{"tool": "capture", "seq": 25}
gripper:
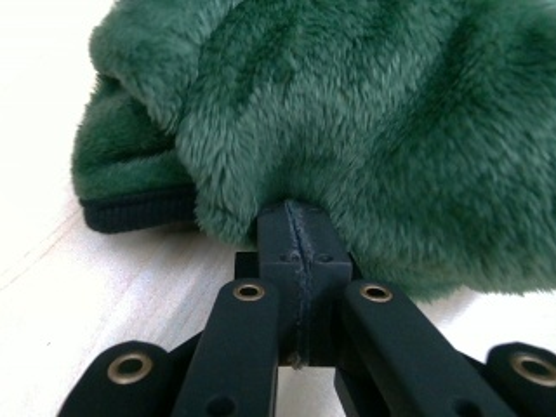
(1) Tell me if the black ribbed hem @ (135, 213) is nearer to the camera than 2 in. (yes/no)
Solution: no
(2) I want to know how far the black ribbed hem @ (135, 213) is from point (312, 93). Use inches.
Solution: Just about 2.3 in.
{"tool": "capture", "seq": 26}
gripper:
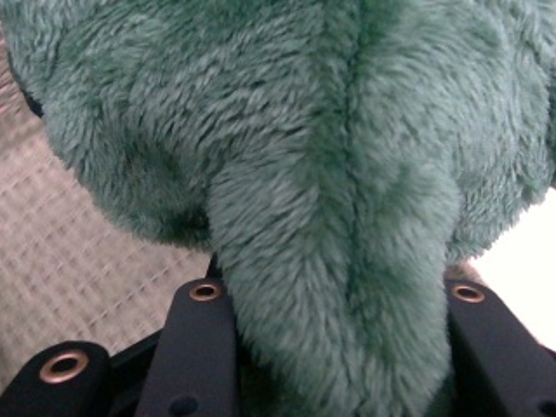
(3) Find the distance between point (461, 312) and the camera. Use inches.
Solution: Somewhere near 2.8 in.
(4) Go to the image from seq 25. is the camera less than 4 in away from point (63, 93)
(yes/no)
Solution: no
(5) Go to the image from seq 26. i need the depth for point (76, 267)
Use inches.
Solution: Around 11.1 in.
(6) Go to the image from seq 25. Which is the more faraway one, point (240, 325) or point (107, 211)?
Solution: That would be point (107, 211).
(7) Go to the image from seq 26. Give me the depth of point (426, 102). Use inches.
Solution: Looks like 2.6 in.
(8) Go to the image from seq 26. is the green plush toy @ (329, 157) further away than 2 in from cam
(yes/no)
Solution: yes
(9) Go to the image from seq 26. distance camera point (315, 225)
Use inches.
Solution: That's 2.6 in.
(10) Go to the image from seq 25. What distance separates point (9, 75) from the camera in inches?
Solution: Its depth is about 5.5 in.
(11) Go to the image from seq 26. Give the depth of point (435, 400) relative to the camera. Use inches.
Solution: 2.5 in or so.
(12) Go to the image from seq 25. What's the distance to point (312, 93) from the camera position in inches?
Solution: Estimated at 3.5 in.
